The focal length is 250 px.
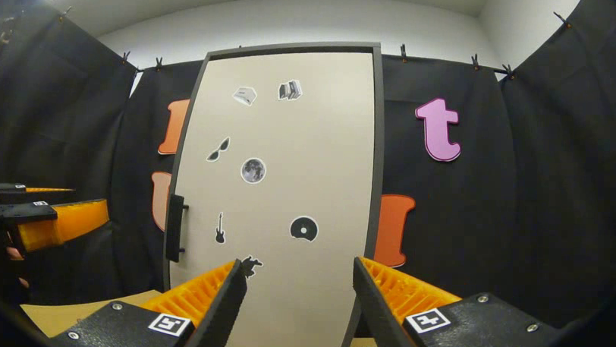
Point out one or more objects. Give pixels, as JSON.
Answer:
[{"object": "counter", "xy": [67, 317]}]

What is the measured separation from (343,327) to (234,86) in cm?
58.5

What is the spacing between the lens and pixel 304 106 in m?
0.435

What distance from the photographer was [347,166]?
40.1cm

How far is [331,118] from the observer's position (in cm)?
42.1

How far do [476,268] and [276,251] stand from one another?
93.0 centimetres

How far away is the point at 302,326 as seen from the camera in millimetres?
369

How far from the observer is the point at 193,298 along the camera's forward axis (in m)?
0.096

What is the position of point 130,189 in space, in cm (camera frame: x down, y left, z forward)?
(9.6, 73.6, 81.6)

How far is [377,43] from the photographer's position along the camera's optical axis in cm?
42.9

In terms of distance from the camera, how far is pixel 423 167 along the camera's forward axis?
2.914 feet

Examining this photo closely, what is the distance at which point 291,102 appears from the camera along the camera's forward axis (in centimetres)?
44.1

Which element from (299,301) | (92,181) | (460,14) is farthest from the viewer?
(460,14)

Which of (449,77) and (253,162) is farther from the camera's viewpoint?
(449,77)

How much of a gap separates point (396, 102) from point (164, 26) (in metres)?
2.094

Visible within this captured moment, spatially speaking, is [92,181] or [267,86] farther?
[92,181]

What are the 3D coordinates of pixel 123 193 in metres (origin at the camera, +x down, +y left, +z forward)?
(0.117, 0.771, 0.806)

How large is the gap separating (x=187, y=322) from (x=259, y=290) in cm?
37.8
